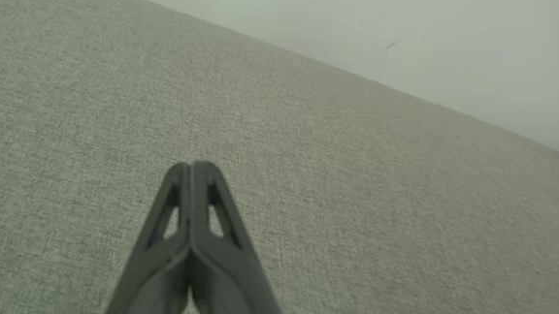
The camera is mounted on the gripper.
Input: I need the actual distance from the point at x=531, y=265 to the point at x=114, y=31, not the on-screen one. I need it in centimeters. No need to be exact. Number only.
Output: 29
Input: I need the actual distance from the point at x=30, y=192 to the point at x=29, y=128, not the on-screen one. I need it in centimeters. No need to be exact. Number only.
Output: 4
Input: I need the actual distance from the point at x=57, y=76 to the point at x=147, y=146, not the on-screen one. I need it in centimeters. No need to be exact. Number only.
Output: 7
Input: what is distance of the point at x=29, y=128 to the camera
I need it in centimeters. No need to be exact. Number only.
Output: 20
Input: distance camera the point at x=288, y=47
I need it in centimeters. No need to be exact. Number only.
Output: 62
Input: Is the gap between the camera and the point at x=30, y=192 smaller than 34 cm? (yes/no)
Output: yes
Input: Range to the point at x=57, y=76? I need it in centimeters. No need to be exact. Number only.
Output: 24
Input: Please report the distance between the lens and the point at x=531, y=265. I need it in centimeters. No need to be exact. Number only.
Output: 31
